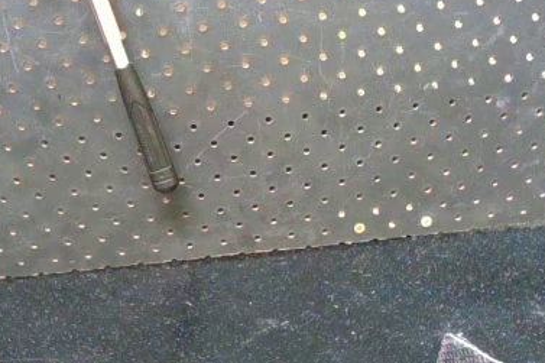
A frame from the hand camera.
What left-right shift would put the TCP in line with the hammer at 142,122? Left: 2.2 inches
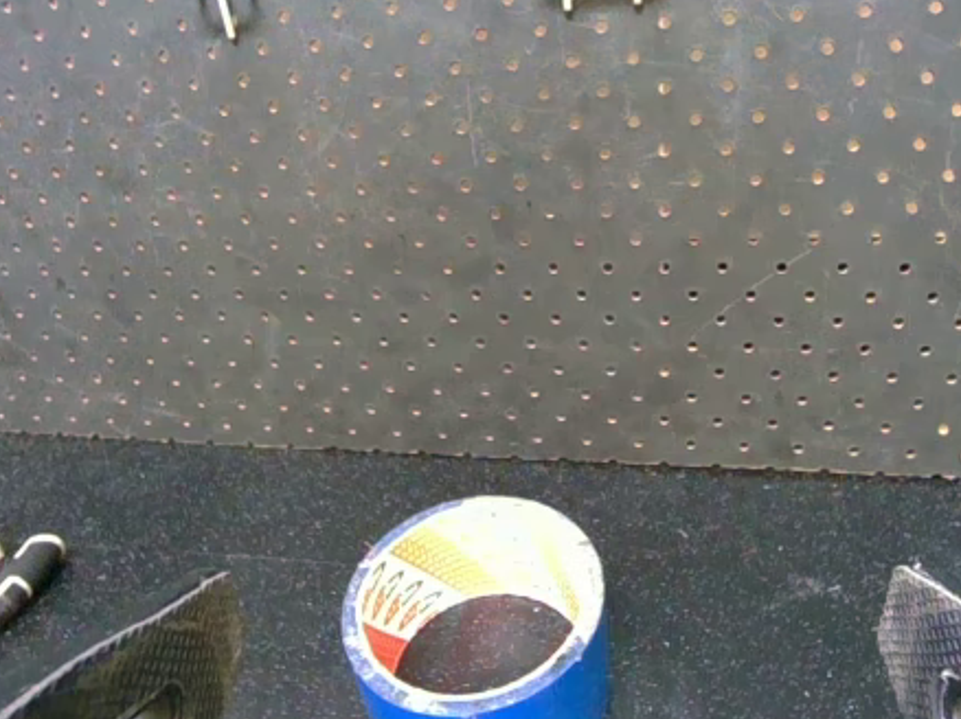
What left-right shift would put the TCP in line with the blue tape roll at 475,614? Left: 1.5 inches
